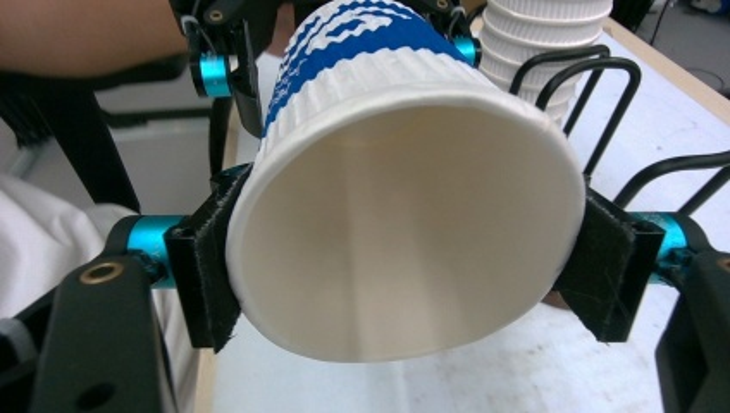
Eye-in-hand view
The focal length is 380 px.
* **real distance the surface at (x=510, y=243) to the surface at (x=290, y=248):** 0.060 m
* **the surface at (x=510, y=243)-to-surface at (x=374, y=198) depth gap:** 0.040 m
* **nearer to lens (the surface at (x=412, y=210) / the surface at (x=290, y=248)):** the surface at (x=290, y=248)
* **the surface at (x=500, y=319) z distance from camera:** 0.102 m
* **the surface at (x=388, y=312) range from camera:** 0.115 m
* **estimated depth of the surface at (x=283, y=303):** 0.094 m
